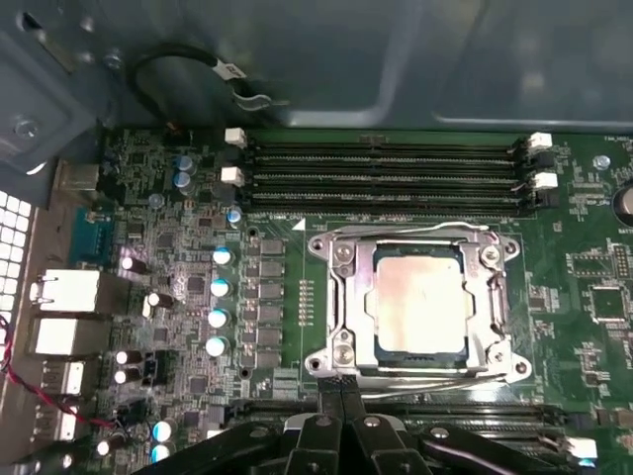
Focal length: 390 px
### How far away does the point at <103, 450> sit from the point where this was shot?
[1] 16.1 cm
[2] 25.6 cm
1

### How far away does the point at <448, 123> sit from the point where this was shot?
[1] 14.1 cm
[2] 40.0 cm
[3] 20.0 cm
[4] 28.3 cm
3

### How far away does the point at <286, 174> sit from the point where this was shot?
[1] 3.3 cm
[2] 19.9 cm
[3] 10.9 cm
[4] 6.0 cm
2

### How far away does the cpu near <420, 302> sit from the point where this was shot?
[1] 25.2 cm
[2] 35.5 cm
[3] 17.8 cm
3

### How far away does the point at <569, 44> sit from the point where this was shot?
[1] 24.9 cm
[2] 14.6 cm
2

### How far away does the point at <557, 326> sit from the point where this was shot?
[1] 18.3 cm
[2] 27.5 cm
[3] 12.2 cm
1

